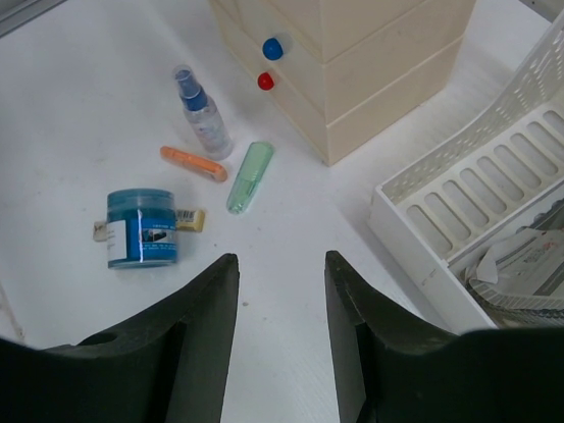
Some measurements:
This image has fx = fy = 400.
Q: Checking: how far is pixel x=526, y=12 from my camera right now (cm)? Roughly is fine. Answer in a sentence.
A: The z-distance from the camera to pixel x=526, y=12 is 48 cm.
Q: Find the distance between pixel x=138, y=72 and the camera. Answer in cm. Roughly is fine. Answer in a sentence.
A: Pixel x=138, y=72 lies at roughly 53 cm from the camera.
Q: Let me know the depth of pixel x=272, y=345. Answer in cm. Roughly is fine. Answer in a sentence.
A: The estimated depth of pixel x=272, y=345 from the camera is 38 cm.
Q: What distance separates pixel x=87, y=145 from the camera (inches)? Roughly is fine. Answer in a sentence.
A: Pixel x=87, y=145 appears at a camera distance of 20 in.
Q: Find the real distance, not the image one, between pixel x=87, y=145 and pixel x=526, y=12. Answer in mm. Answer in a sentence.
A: The direct distance between pixel x=87, y=145 and pixel x=526, y=12 works out to 567 mm.
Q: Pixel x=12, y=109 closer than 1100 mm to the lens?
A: yep
